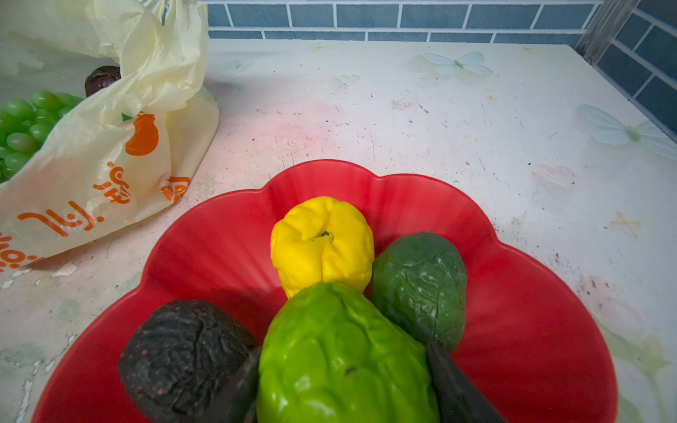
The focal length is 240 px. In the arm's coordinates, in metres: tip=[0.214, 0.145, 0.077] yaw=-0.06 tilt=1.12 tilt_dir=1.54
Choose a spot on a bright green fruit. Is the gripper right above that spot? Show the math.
Bright green fruit: at (330, 330)
Where the gripper would land: (341, 356)
Gap right in the image ≈ -0.002 m
Gap up in the image ≈ 0.003 m
Image right, in the arm's axes = (cos(yaw), sin(yaw)) = (cos(-0.06), sin(-0.06)) = (0.998, -0.060)
Image up, in the arm's axes = (-sin(yaw), cos(yaw)) = (0.060, 0.998)
Move = gap right × image right + gap up × image up = -0.002 × (0.998, -0.060) + 0.003 × (0.060, 0.998) = (-0.002, 0.003) m
New position = tip + move = (0.214, 0.145) + (-0.002, 0.003) = (0.212, 0.148) m
Distance to move = √((-0.002)² + 0.003²) = 0.004 m
Lined up (within 0.02 m)? 0.004 < 0.02, so yes
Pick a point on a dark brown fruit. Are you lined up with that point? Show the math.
Dark brown fruit: at (182, 351)
Where the gripper would land: (341, 356)
Gap right in the image ≈ -0.074 m
Gap up in the image ≈ 0.005 m
Image right, in the arm's axes = (cos(yaw), sin(yaw)) = (cos(-0.06), sin(-0.06)) = (0.998, -0.060)
Image up, in the arm's axes = (-sin(yaw), cos(yaw)) = (0.060, 0.998)
Move = gap right × image right + gap up × image up = -0.074 × (0.998, -0.060) + 0.005 × (0.060, 0.998) = (-0.074, 0.009) m
New position = tip + move = (0.214, 0.145) + (-0.074, 0.009) = (0.140, 0.154) m
Distance to move = √((-0.074)² + 0.009²) = 0.075 m
Lined up (within 0.02 m)? 0.075 ≥ 0.02, so no
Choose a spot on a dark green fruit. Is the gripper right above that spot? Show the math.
Dark green fruit: at (421, 286)
Where the gripper would land: (341, 356)
Gap right in the image ≈ 0.039 m
Gap up in the image ≈ 0.029 m
Image right, in the arm's axes = (cos(yaw), sin(yaw)) = (cos(-0.06), sin(-0.06)) = (0.998, -0.060)
Image up, in the arm's axes = (-sin(yaw), cos(yaw)) = (0.060, 0.998)
Move = gap right × image right + gap up × image up = 0.039 × (0.998, -0.060) + 0.029 × (0.060, 0.998) = (0.041, 0.027) m
New position = tip + move = (0.214, 0.145) + (0.041, 0.027) = (0.255, 0.172) m
Distance to move = √(0.041² + 0.027²) = 0.049 m
Lined up (within 0.02 m)? 0.049 ≥ 0.02, so no
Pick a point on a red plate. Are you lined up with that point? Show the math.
Red plate: at (512, 293)
Where the gripper would land: (341, 356)
Gap right in the image ≈ 0.099 m
Gap up in the image ≈ 0.035 m
Image right, in the arm's axes = (cos(yaw), sin(yaw)) = (cos(-0.06), sin(-0.06)) = (0.998, -0.060)
Image up, in the arm's axes = (-sin(yaw), cos(yaw)) = (0.060, 0.998)
Move = gap right × image right + gap up × image up = 0.099 × (0.998, -0.060) + 0.035 × (0.060, 0.998) = (0.101, 0.029) m
New position = tip + move = (0.214, 0.145) + (0.101, 0.029) = (0.315, 0.174) m
Distance to move = √(0.101² + 0.029²) = 0.105 m
Lined up (within 0.02 m)? 0.105 ≥ 0.02, so no
